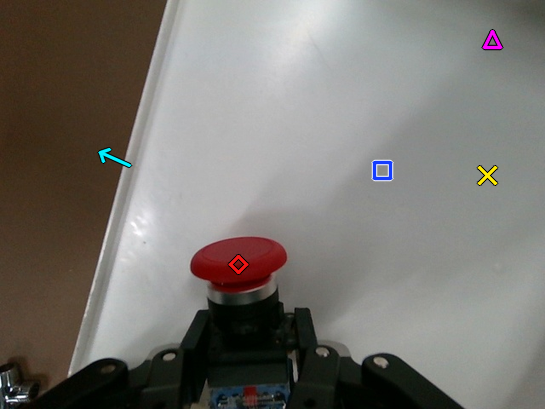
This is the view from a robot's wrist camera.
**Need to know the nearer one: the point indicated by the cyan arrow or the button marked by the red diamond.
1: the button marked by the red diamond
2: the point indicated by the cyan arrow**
1

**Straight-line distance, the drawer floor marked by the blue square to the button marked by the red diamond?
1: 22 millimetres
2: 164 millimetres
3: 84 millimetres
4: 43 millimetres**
3

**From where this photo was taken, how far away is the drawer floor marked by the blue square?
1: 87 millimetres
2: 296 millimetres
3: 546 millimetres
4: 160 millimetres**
4

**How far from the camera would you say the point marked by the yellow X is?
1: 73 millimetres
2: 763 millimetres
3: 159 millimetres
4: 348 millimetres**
3

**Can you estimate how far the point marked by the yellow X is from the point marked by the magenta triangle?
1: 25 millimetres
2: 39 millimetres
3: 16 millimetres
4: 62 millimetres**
4

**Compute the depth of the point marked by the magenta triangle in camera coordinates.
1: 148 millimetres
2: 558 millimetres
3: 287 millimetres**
1

